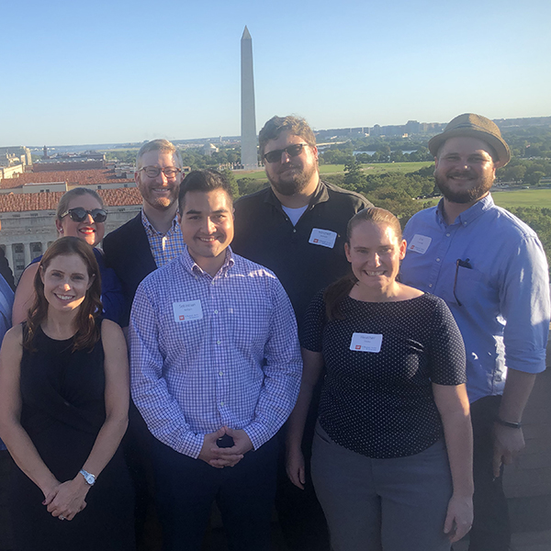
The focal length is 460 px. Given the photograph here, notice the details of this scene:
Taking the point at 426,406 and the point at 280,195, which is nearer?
the point at 426,406

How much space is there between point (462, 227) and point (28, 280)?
2.30 metres

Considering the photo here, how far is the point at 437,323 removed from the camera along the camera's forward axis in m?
1.96

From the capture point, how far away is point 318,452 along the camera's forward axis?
7.18 feet

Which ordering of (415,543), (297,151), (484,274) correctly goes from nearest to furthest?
(415,543), (484,274), (297,151)

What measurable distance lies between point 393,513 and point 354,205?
1862 millimetres

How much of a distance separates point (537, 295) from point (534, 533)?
5.82ft

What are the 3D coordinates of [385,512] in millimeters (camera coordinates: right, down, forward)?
(480, 1038, 1998)

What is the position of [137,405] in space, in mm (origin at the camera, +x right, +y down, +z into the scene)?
(-634, 597, 2098)

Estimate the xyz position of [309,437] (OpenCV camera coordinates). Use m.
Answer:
(0.21, 0.98, 2.76)

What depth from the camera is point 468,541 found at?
286 cm

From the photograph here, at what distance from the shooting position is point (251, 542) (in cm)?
218

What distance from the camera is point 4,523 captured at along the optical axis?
2.65m

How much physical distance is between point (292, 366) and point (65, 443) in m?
1.11

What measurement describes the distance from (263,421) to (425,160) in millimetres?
61348

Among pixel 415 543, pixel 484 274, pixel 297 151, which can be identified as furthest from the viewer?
pixel 297 151

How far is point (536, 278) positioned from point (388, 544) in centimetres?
141

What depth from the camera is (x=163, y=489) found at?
6.96 ft

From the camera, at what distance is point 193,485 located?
2.09 m

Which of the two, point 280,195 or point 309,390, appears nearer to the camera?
point 309,390

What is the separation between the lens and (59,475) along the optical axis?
2.08m

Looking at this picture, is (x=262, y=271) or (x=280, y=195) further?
(x=280, y=195)

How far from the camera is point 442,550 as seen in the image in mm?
1982
